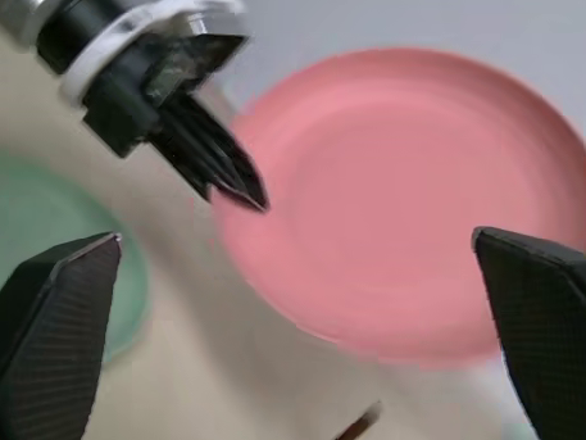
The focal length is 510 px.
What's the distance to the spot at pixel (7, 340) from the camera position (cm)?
Roughly 5.9 centimeters.
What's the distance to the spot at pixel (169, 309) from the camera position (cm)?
Roughly 37.5 centimeters.
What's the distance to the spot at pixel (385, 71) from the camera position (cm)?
Roughly 28.9 centimeters.
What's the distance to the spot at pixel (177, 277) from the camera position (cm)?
Roughly 40.8 centimeters.
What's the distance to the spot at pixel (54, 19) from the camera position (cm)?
Roughly 22.9 centimeters.
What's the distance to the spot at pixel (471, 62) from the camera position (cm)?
Roughly 28.2 centimeters.
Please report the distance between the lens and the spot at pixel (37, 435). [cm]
Roughly 6.3 centimeters.
